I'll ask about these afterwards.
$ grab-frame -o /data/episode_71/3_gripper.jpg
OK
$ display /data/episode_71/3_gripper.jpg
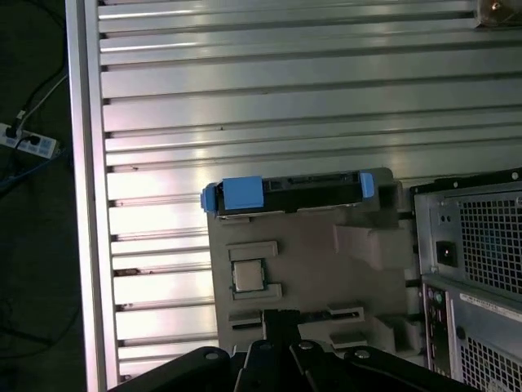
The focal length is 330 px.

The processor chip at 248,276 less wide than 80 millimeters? Yes
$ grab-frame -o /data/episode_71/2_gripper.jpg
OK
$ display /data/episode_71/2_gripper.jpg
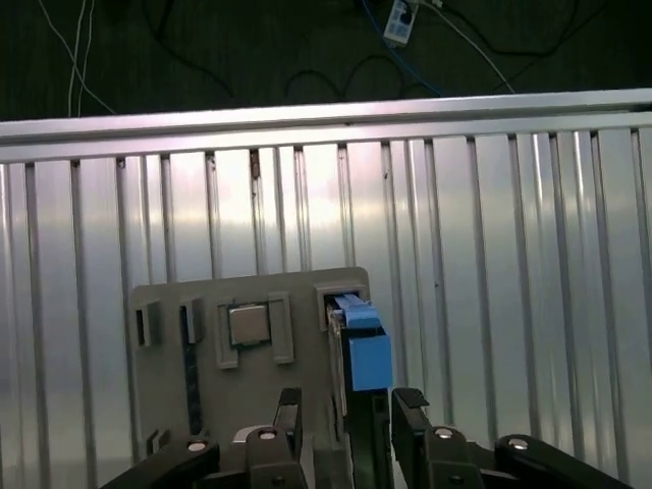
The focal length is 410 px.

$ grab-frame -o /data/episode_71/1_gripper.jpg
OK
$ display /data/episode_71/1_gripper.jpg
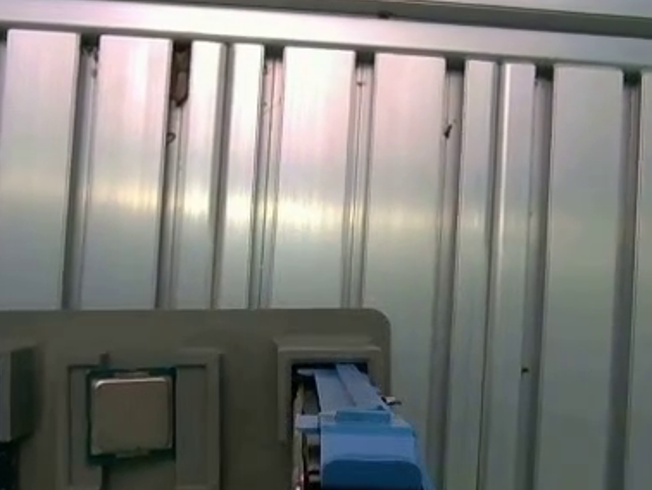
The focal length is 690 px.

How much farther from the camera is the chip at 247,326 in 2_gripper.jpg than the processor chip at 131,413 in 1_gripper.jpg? 67 millimeters
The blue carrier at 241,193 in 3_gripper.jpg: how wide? 24 millimeters
